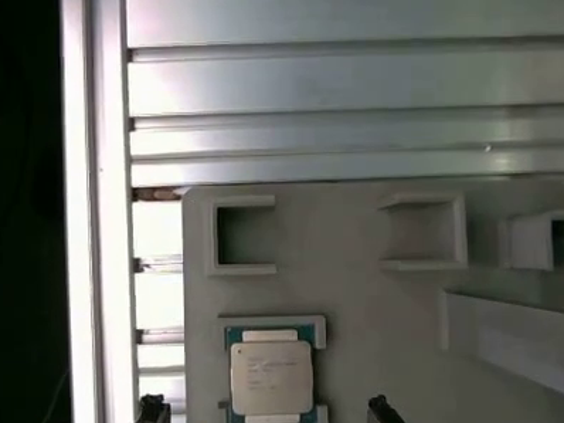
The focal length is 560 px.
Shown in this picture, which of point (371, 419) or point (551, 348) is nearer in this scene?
point (371, 419)

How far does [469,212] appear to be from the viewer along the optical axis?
32.5 cm

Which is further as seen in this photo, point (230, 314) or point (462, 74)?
point (462, 74)

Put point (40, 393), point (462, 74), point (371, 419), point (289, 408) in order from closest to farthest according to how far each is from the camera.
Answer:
point (371, 419)
point (289, 408)
point (462, 74)
point (40, 393)

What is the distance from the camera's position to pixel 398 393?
313mm

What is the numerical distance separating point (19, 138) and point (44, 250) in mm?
233

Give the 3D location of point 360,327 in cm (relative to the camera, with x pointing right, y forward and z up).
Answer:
(4.3, 31.3, -6.4)

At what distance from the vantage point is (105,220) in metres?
0.31

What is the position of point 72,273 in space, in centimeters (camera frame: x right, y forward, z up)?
(-11.7, 30.3, -3.4)

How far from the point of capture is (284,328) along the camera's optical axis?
0.30 meters

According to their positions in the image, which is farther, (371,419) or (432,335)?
(432,335)

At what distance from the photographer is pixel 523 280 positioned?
326 mm

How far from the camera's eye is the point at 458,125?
0.33m

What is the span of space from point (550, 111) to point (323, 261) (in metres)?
0.16

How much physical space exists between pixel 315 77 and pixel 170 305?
15.3 centimetres

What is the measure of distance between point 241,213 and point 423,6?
0.16 meters

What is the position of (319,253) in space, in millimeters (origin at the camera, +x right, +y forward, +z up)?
(20, 314, -23)

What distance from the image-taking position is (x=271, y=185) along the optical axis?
317 mm

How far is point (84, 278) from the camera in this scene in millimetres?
304

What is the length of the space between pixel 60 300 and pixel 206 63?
0.91 meters

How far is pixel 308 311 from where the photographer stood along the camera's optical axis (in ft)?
1.02

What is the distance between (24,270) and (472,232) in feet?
3.24

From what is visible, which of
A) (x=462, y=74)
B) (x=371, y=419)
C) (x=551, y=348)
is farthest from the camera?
(x=462, y=74)
